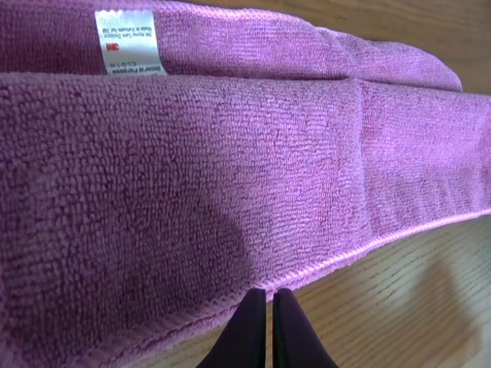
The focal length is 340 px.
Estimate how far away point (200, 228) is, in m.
0.098
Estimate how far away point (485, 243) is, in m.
0.273
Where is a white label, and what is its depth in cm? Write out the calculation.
Pixel: (125, 26)
Edges: (101, 49), (156, 38)
Apparent span = √((156 - 101)² + (49 - 38)²) = 56 px
Real span ≈ 1.9 cm
Distance from the camera = focal length × real span / apparent span = 340 × 1.9 / 56 = 11.5 cm
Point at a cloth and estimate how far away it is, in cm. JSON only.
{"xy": [175, 190], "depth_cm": 9.4}
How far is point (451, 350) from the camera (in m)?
0.223
